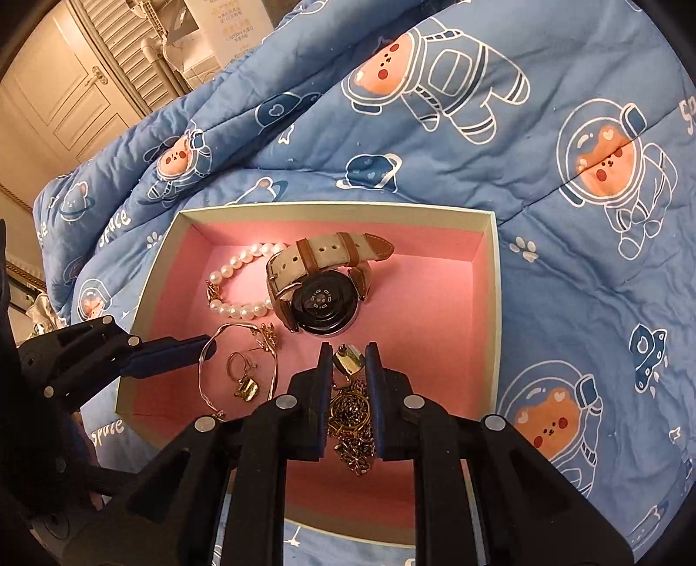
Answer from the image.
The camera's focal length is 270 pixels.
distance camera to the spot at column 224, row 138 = 7.3 inches
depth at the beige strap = 4.4 inches
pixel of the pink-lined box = column 490, row 305
